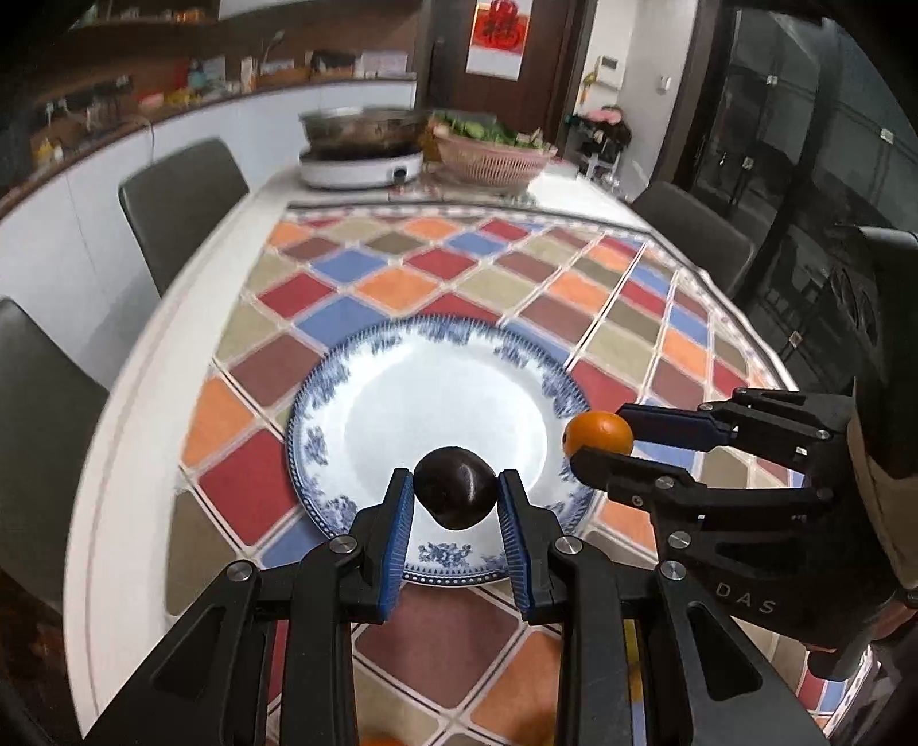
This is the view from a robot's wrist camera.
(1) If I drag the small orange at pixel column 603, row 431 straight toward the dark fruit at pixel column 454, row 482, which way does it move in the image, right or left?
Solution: left
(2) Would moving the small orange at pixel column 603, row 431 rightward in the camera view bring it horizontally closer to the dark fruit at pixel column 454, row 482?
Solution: no
